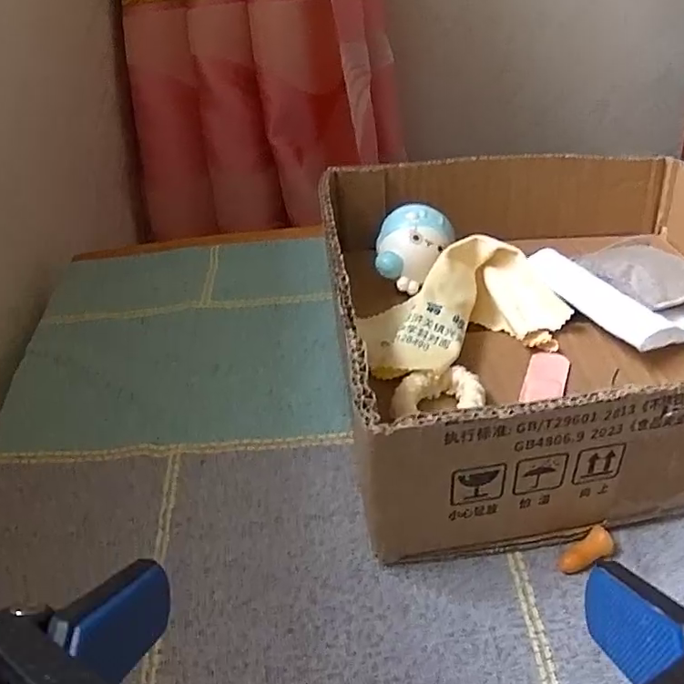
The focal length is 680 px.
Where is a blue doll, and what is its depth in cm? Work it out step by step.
Position in the image: (404, 240)
Edges: (384, 278), (433, 207)
Size in pixels = sqrt((433 - 384)**2 + (278 - 207)**2) = 86 px
Physical size ~ 5.0 cm
Depth = focal length * physical size / size in pixels = 680 * 5.0 / 86 = 39.5 cm
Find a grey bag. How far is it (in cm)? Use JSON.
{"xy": [648, 282], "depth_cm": 35.7}
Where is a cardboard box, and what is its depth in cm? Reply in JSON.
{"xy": [614, 453], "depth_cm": 24.4}
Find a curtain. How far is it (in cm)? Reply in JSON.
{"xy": [250, 24], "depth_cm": 65.2}
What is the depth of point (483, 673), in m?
0.232
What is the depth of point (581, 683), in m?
0.227
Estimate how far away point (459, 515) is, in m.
0.253
